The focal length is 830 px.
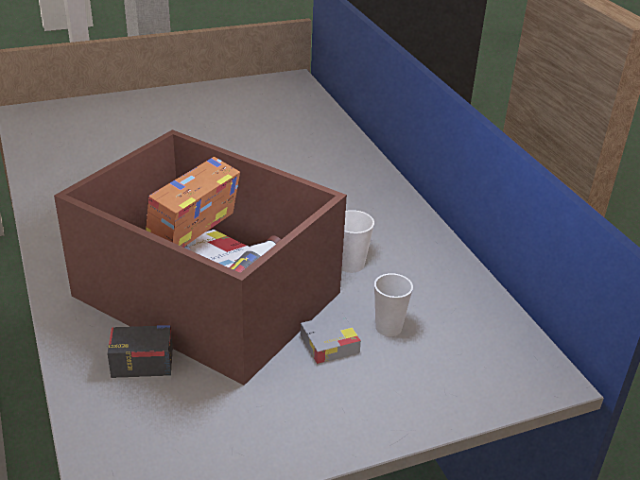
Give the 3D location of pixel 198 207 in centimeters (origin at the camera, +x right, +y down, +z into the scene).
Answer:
(-20.3, -5.5, 138.7)

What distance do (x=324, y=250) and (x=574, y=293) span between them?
440 millimetres

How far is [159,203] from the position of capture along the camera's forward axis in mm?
1344

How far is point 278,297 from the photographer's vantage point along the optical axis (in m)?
1.36

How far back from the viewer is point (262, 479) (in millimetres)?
1209

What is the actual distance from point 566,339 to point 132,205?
84.0 cm

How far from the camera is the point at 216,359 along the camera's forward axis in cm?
137.2

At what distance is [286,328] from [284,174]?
0.917 ft

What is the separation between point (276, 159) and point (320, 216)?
62.0 cm

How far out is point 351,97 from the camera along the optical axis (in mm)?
2203

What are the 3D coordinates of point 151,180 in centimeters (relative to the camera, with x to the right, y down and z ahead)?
(-32.4, -11.5, 159.4)

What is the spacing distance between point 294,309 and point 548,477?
63.6 cm

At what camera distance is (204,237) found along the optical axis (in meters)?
1.60

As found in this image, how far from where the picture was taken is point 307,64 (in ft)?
7.92

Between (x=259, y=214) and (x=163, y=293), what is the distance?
0.941 ft

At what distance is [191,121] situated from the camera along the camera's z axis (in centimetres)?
212.1

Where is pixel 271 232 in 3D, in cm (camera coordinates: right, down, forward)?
(-9.2, -1.4, 157.8)

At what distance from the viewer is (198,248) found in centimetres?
155.0
